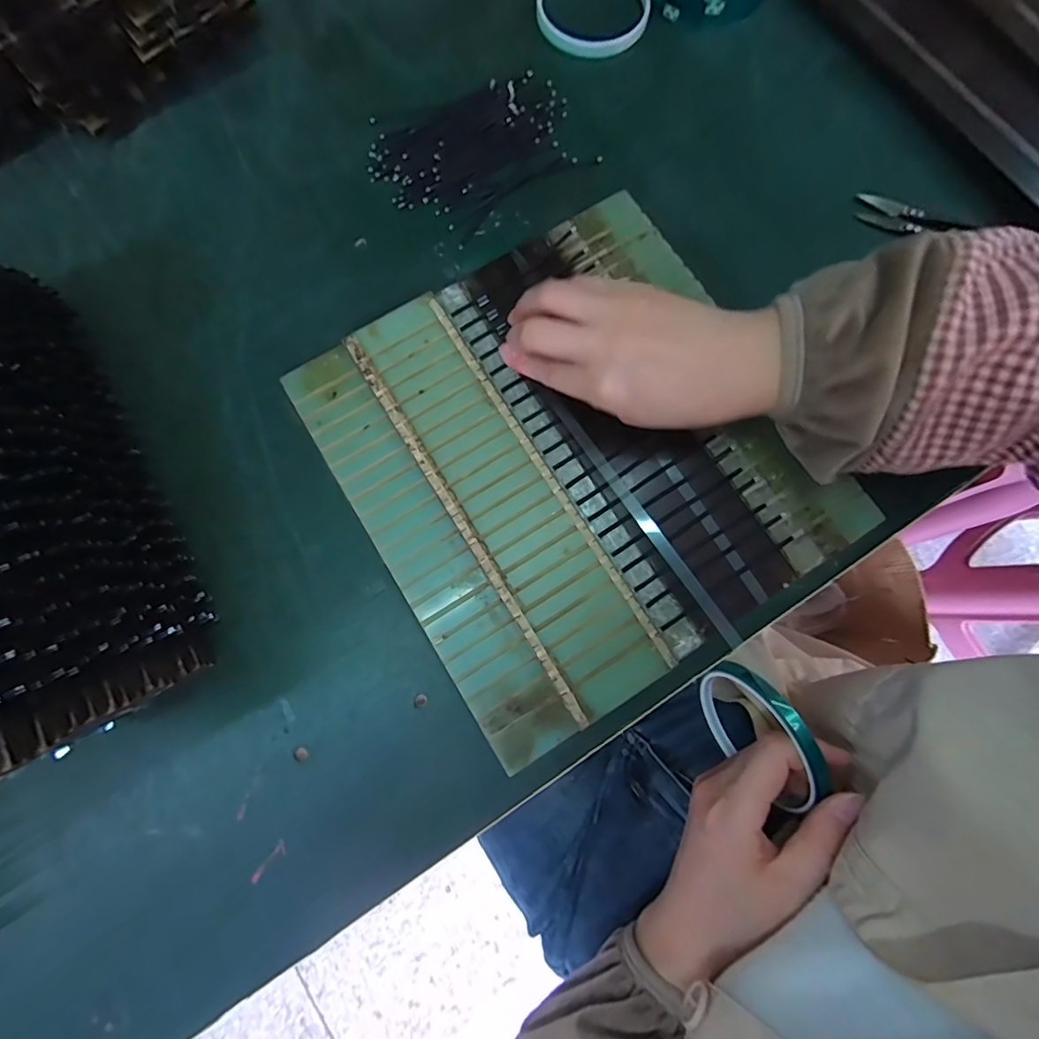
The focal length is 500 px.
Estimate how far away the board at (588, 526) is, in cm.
29.7
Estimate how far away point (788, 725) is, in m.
0.273
